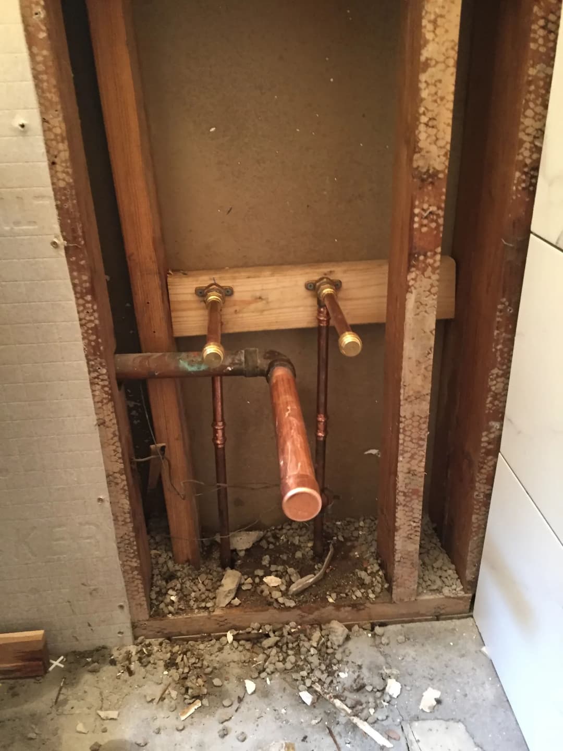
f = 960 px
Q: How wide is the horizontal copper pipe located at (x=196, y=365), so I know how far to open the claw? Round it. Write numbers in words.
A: Three centimetres
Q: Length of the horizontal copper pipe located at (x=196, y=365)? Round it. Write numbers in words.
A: Twenty-five centimetres
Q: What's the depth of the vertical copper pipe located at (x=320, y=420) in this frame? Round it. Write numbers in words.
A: One hundred fifty centimetres
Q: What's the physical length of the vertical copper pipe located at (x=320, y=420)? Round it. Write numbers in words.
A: Thirty-nine centimetres
